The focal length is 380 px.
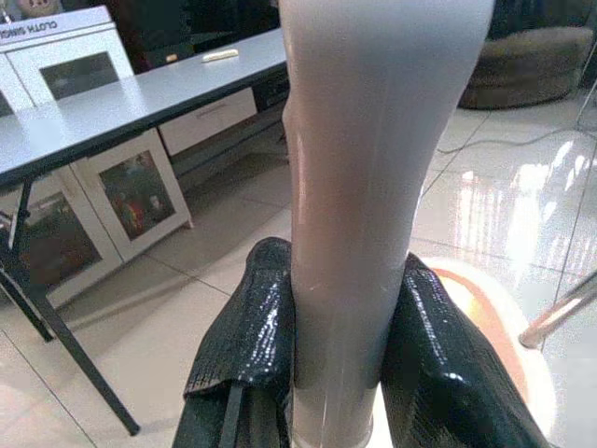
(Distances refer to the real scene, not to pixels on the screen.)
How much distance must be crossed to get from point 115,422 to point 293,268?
1.074 m

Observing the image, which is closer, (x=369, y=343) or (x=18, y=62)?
(x=369, y=343)

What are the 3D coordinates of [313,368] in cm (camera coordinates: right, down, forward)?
(0.2, 2.6, 7.1)

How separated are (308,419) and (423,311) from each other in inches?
1.44

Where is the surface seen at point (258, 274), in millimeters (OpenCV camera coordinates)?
(-8, 9, 71)

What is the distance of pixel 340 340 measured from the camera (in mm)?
71

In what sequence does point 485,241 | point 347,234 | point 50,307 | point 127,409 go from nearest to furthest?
point 347,234, point 50,307, point 127,409, point 485,241

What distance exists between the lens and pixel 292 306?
66 mm

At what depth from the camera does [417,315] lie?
0.230ft

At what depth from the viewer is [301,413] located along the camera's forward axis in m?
0.081

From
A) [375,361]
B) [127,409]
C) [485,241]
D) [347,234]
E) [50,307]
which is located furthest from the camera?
[485,241]

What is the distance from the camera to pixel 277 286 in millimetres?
67

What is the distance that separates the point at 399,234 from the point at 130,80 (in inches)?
52.77

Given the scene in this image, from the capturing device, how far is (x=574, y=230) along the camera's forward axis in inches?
46.23

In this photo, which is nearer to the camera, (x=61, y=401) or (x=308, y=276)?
(x=308, y=276)

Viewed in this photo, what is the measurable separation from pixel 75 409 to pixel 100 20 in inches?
46.61

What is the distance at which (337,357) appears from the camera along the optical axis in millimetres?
73

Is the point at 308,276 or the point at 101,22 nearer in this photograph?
the point at 308,276

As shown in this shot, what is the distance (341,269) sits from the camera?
0.062m

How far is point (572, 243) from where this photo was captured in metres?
1.130

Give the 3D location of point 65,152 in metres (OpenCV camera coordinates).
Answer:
(-0.408, -0.126, 0.649)

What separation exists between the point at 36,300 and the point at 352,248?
83.5 centimetres
